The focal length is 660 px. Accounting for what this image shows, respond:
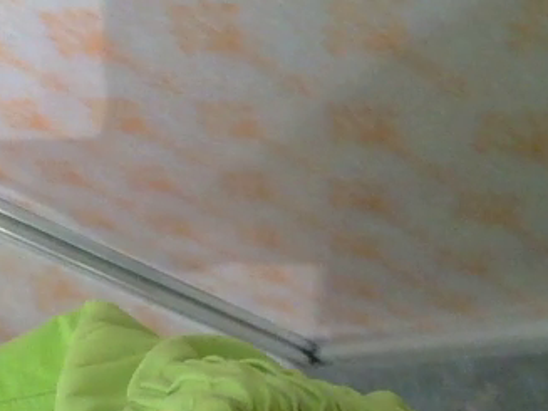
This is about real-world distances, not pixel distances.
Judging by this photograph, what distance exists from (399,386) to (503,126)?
386 mm

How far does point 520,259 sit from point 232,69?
29.0 cm

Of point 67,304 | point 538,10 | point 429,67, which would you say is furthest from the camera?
point 67,304

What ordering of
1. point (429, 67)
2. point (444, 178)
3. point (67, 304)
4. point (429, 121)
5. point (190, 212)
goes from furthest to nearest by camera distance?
point (67, 304)
point (190, 212)
point (444, 178)
point (429, 121)
point (429, 67)

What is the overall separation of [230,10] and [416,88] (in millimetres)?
117

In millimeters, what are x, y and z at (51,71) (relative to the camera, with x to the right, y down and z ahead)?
(-160, -96, 456)

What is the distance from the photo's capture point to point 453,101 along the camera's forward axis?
395 millimetres

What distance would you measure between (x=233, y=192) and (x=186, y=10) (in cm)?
21.3

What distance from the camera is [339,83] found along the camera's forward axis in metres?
0.403

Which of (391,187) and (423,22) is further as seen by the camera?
(391,187)

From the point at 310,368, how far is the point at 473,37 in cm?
59.6

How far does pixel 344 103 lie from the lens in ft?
1.375

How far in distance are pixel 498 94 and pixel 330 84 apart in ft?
0.311

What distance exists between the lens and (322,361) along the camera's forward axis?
33.43 inches

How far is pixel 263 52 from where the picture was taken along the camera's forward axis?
1.287 ft

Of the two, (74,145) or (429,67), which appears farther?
(74,145)

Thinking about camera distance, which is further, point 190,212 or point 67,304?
point 67,304

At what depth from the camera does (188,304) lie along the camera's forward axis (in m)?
0.806

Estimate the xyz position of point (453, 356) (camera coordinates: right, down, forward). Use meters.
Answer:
(0.177, 0.150, 0.673)

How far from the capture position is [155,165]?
0.552 meters

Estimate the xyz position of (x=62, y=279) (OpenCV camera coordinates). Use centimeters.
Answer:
(-24.5, 8.6, 74.1)

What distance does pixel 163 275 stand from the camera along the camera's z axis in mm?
787

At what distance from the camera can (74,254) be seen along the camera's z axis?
28.97 inches
